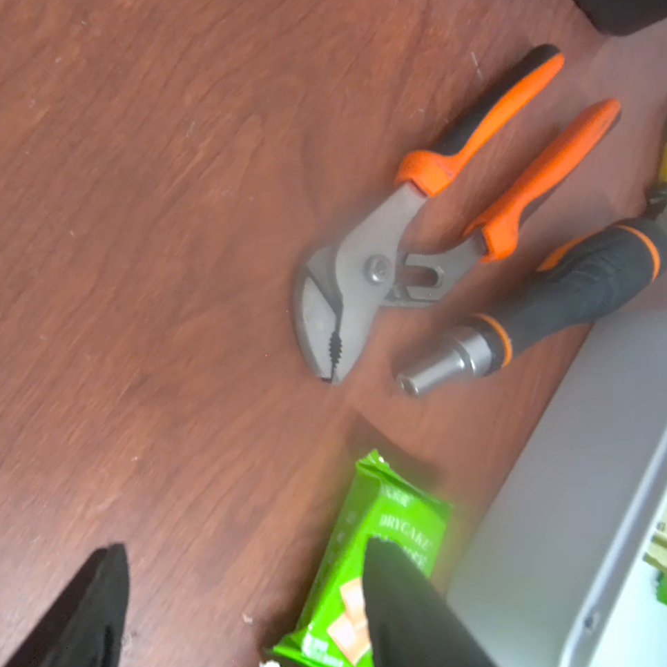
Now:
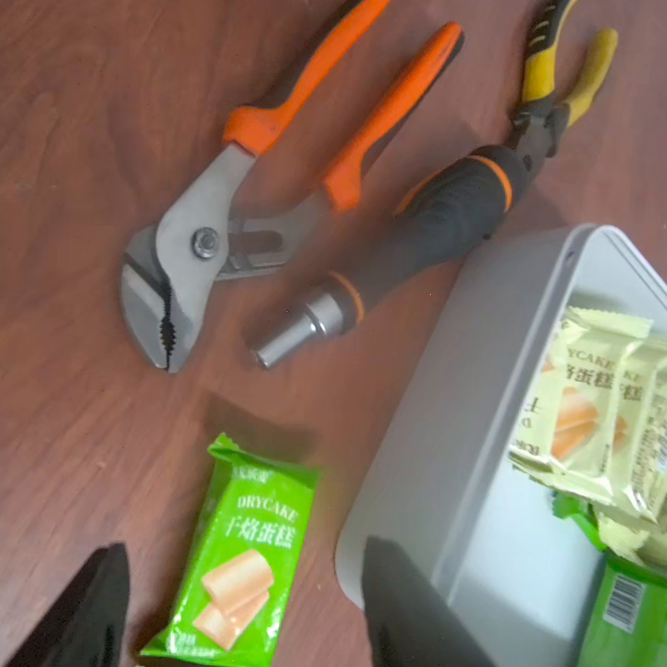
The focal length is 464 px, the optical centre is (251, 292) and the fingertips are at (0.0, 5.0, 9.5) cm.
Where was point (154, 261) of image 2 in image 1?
[331, 278]
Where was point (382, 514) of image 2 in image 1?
[497, 562]
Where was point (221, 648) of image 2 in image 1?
[348, 661]
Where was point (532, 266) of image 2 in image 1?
out of view
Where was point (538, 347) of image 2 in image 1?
out of view
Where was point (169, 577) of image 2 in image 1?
[302, 581]
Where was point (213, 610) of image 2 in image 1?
[345, 622]
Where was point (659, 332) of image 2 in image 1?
out of view
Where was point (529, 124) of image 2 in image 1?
out of view
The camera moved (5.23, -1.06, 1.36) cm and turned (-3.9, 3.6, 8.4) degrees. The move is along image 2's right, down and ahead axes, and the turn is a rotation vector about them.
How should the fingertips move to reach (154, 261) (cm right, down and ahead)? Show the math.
Match in image 1: (331, 278)
Lens distortion: small
Without the rotation = (331, 278) rotated by (3.9, -3.6, -8.4) degrees = (296, 237)
Disparity in x = 296 − 154 = 142 px
Pixels from centre = 296 − 251 = 45 px
Depth = (focal length × move right − pixels from centre × move ahead) / disparity = (464 × 5.23 − 45 × 1.36) / 142 = (2426.72 − 61.2) / 142 = 2365.52 / 142 = 16.7 cm
Right of the camera = (x − centre x) × depth / focal length = (154 − 251) × 16.7 / 464 = -3.5 cm
Down from the camera = (y − centre y) × depth / focal length = (261 − 292) × 16.7 / 464 = -1.1 cm
From the fingertips = (right, down, depth) − fingertips = (-3.5, -1.1, 16.7) − (0.0, 5.0, 9.5) = (-3.5, -6.1, 7.2) cm
Would closing now pinch that exact spot? no
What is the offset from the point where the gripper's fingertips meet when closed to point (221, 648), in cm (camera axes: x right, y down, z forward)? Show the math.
Match in image 1: (348, 661)
Lens distortion: small
Without the rotation = (348, 661) rotated by (3.9, -3.6, -8.4) degrees = (361, 593)
Disparity in x = 361 − 221 = 140 px
Pixels from centre = 361 − 251 = 110 px
Depth = (focal length × move right − pixels from centre × move ahead) / disparity = (464 × 5.23 − 110 × 1.36) / 140 = (2426.72 − 149.6) / 140 = 2277.12 / 140 = 16.3 cm
Right of the camera ≈ -1.0 cm
Down from the camera ≈ 11.7 cm
From the fingertips = (right, down, depth) − fingertips = (-1.0, 11.7, 16.3) − (0.0, 5.0, 9.5) = (-1.0, 6.7, 6.8) cm
Would closing now pinch that exact spot? no
